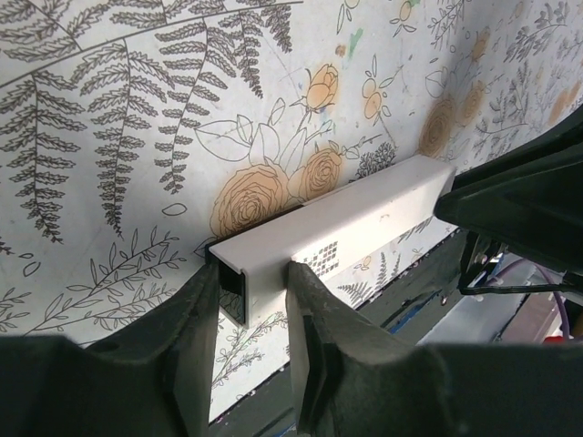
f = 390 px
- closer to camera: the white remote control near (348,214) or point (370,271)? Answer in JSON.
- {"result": "white remote control near (348,214)"}
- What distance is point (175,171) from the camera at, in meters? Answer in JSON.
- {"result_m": 0.125}
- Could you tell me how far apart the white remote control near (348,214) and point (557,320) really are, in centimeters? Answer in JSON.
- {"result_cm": 90.6}
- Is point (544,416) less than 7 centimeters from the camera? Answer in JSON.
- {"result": true}
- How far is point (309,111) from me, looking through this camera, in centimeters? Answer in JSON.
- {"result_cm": 16.0}
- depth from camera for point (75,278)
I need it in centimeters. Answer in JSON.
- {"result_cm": 11.5}
